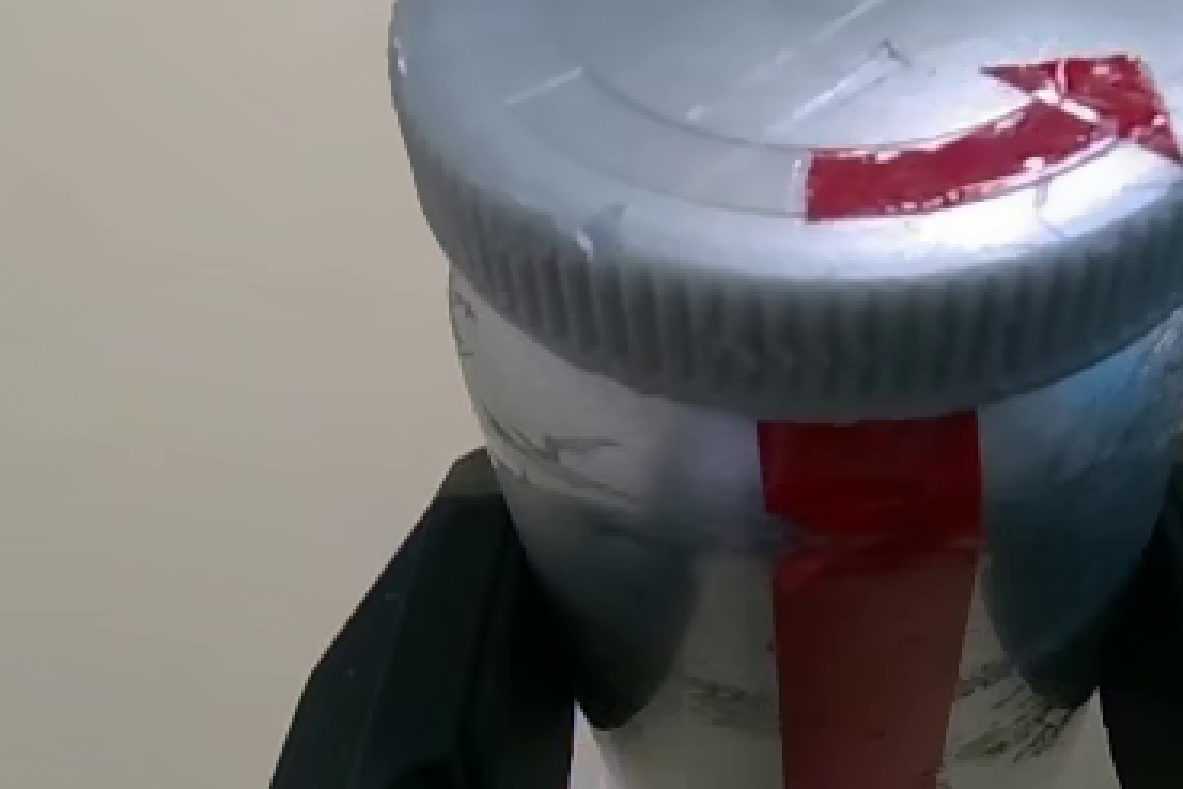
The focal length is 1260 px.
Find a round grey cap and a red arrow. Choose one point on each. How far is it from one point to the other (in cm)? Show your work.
Round grey cap: pixel (854, 97), depth: about 6.7 cm
Red arrow: pixel (1091, 104), depth: about 6.6 cm
Difference across the image: about 1.2 cm
Depth difference = 6.7 - 6.6 = 0.1 cm
Total distance = sqrt(difference across the image^2 + depth difference^2) = sqrt(1.2^2 + 0.1^2) = 1.2 cm
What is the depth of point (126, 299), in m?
0.41
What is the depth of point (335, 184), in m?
0.45
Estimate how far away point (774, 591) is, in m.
0.08
